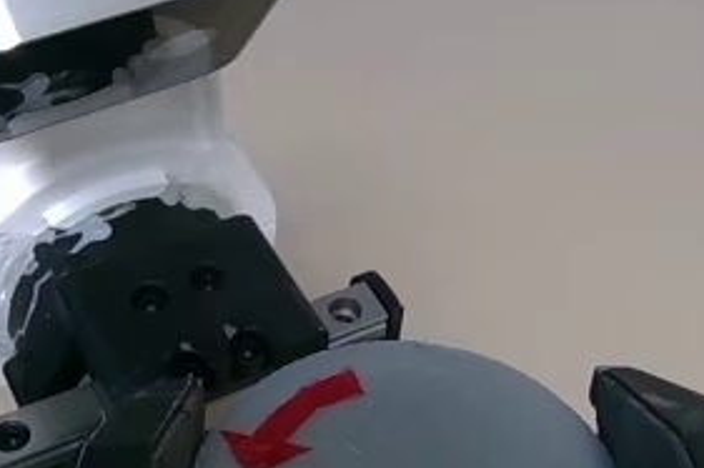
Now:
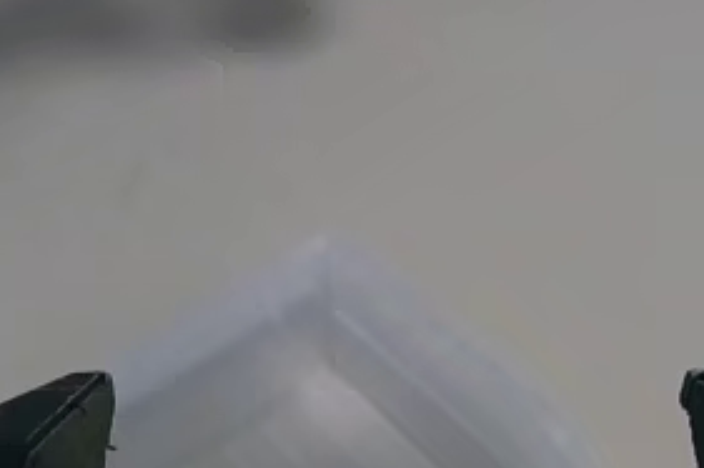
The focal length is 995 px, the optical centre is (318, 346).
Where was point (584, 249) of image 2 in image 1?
out of view
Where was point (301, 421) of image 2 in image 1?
out of view
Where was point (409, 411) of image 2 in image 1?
out of view
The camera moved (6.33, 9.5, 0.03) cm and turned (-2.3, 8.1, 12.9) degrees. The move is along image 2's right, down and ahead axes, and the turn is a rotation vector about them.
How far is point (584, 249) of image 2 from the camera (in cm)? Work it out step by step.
Same point in image 1: out of view, so can't triangulate
Depth ~ 33.1 cm
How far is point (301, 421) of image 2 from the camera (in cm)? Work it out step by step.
Same point in image 1: out of view, so can't triangulate
Depth ~ 29.3 cm
